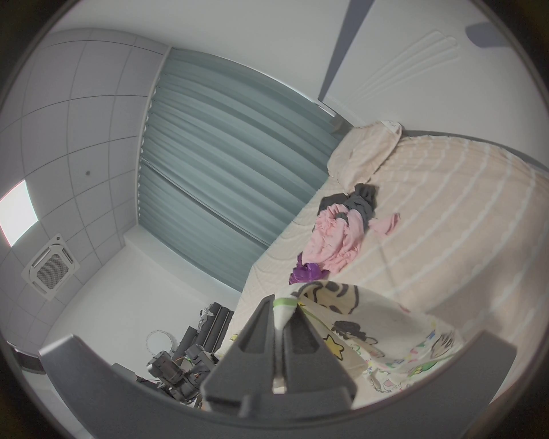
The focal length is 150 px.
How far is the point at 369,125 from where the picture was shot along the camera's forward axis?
2.212 feet

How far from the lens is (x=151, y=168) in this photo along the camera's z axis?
1.848m

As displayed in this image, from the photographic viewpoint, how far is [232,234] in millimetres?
2114

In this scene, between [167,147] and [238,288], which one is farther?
[238,288]

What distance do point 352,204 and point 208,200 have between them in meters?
1.834

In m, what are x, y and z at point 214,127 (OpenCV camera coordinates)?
(-0.667, -1.033, 1.433)

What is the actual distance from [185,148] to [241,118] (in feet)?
2.752

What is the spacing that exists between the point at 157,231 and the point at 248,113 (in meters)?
2.774

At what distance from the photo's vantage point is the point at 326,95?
0.743 meters

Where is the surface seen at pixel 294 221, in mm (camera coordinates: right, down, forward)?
(199, 12, 1408)

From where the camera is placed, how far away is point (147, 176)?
1935 mm

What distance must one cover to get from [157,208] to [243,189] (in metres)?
1.769

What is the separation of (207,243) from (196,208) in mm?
651

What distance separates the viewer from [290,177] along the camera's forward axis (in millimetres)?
1565

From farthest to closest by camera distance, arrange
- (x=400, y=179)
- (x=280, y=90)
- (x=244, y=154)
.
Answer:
1. (x=244, y=154)
2. (x=280, y=90)
3. (x=400, y=179)

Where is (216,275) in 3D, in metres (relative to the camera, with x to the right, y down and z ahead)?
(-1.156, 1.126, 2.751)

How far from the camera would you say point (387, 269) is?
0.322m

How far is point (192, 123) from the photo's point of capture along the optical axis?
143.5 centimetres

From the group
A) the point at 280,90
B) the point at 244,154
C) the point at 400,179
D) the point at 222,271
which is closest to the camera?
the point at 400,179

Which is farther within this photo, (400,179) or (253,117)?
(253,117)

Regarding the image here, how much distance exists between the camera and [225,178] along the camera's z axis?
5.619ft

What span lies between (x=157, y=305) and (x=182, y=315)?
1.721 feet

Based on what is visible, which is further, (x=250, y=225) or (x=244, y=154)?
(x=250, y=225)
